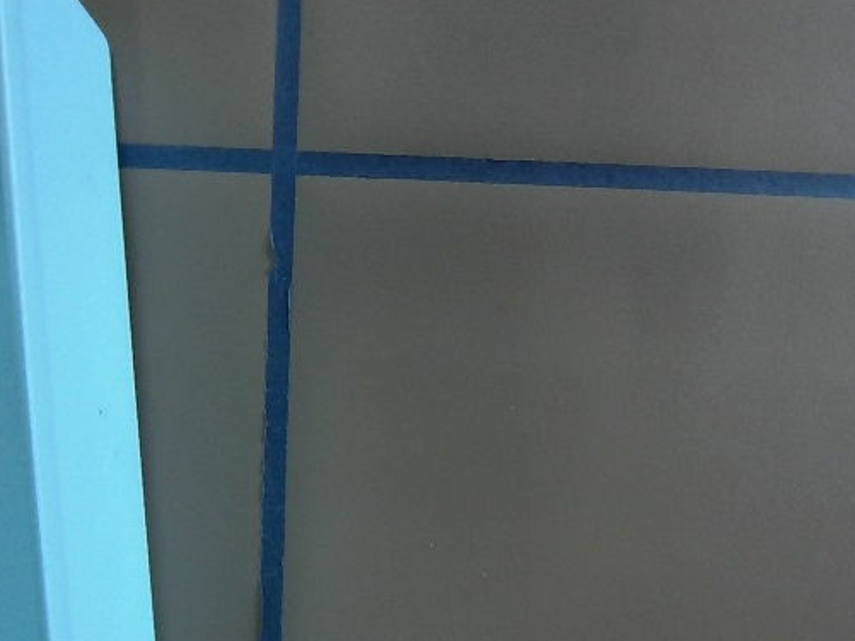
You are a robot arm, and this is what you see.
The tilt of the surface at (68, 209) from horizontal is 84°.
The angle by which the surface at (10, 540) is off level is 0°.
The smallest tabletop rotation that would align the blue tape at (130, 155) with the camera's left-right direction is 2°.
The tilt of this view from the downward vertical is 3°.
